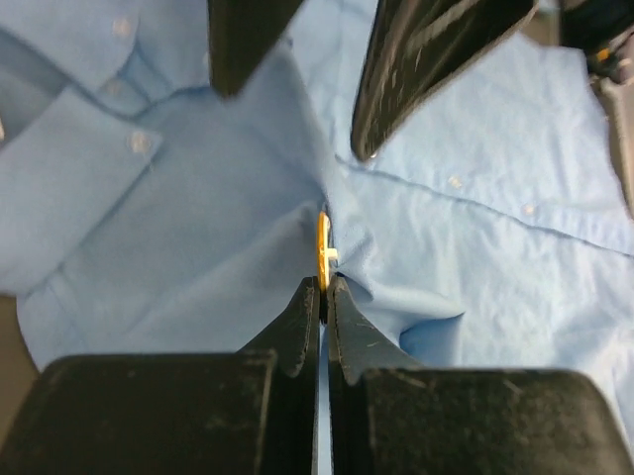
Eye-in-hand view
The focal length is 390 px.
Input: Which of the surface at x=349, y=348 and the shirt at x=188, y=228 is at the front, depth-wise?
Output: surface at x=349, y=348
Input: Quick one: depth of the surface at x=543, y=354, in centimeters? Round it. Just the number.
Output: 31
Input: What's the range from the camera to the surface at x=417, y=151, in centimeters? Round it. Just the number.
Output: 31
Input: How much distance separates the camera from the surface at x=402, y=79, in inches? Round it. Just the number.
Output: 5
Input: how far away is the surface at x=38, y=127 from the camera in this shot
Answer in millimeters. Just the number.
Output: 181
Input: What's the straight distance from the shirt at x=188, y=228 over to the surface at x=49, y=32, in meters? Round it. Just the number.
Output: 0.12
